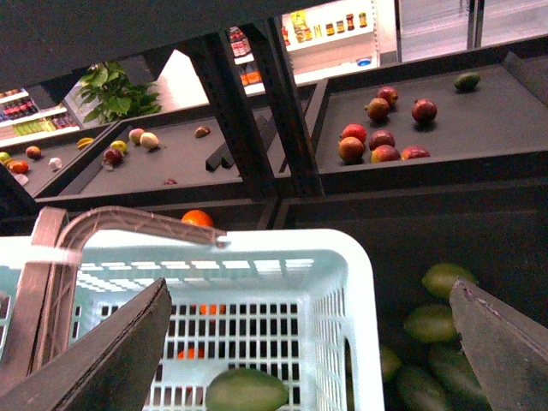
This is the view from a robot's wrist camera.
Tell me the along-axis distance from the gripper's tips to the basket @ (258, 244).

About 15.9 centimetres

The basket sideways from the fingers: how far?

Left by 2.2 centimetres

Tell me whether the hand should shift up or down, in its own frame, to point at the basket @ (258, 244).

Down

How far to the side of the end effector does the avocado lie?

Left by 4.1 centimetres

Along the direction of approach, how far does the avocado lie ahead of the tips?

About 16.5 centimetres

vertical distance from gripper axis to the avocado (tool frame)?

Down by 31.8 centimetres

